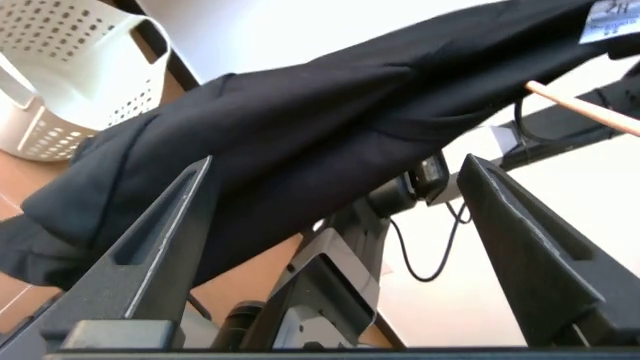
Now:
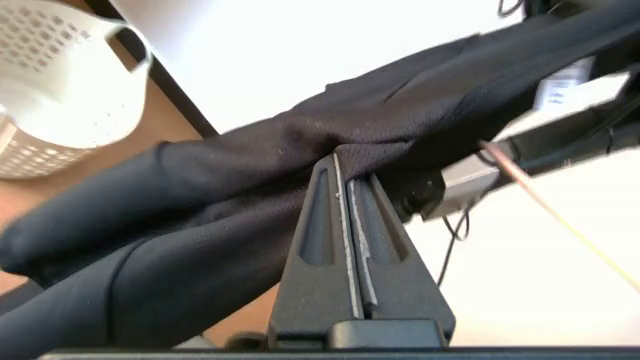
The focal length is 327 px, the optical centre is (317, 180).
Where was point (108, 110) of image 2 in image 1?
[128, 99]
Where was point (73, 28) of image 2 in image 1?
[99, 20]
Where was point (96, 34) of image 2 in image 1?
[119, 26]
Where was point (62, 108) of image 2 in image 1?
[85, 96]
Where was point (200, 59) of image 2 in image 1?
[217, 53]
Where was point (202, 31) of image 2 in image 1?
[219, 26]
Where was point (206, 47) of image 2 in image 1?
[223, 42]
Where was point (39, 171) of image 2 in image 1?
[62, 153]
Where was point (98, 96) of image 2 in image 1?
[119, 85]
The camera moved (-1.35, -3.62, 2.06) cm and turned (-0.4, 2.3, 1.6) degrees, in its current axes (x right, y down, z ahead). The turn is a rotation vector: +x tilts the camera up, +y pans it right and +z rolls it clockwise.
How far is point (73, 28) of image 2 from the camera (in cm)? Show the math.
Match in image 1: (99, 20)
Lens distortion: small
Without the rotation = (99, 20) rotated by (0.4, -2.3, -1.6) degrees = (74, 19)
Shift in y = 19 - 28 = -9 px, too small to triangulate
Depth ~ 88.3 cm
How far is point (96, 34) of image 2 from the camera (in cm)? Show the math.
Match in image 1: (119, 26)
Lens distortion: small
Without the rotation = (119, 26) rotated by (0.4, -2.3, -1.6) degrees = (95, 25)
Shift in y = 25 - 34 = -9 px, too small to triangulate
Depth ~ 91.1 cm
